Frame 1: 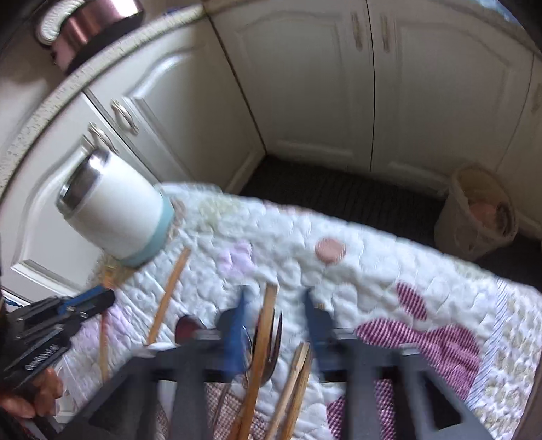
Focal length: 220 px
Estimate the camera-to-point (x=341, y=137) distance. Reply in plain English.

It's roughly 0.707 meters from the lens.

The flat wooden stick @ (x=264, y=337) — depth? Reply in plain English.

I'd estimate 0.136 meters.

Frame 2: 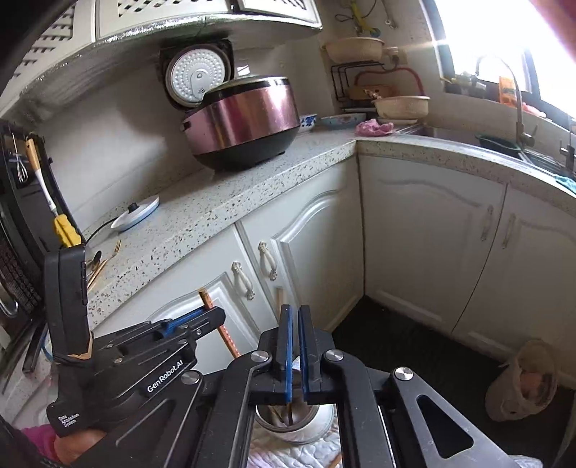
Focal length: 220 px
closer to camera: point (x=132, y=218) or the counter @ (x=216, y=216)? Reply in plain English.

The nearer one is the counter @ (x=216, y=216).

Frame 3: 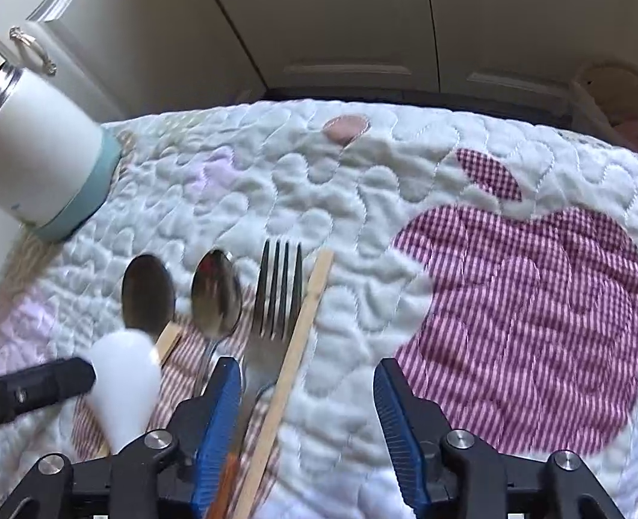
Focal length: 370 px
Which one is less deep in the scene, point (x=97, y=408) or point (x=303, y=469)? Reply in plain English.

The nearer one is point (x=303, y=469).

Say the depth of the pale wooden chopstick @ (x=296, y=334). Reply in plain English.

That's 0.159 meters.

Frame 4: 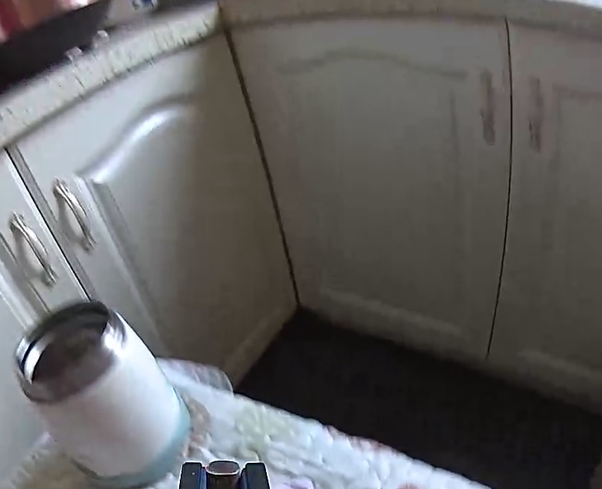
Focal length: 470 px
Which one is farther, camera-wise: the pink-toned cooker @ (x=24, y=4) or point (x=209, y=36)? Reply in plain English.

I think point (x=209, y=36).

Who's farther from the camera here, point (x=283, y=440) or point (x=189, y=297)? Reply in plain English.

I'd go with point (x=189, y=297).

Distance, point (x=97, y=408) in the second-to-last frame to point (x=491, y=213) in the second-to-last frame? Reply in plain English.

It's about 0.214 meters.

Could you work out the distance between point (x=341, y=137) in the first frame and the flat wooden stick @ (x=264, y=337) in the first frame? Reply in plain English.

roughly 0.728 meters

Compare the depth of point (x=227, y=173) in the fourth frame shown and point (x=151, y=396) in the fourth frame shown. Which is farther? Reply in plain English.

Point (x=227, y=173) in the fourth frame shown is more distant.

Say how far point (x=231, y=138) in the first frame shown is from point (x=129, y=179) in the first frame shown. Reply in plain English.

It comes to 0.604 meters.

